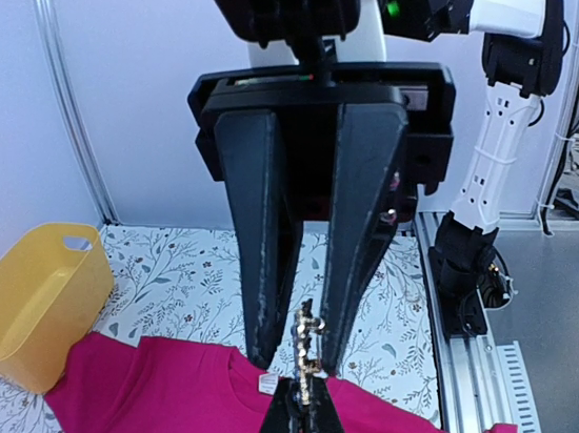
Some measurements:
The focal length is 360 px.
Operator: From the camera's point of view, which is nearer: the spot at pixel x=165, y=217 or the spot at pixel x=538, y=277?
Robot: the spot at pixel x=538, y=277
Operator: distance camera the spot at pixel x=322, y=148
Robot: 11.6 centimeters
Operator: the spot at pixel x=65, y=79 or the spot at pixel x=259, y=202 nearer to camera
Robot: the spot at pixel x=259, y=202
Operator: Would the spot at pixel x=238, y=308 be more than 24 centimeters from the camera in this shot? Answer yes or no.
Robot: yes
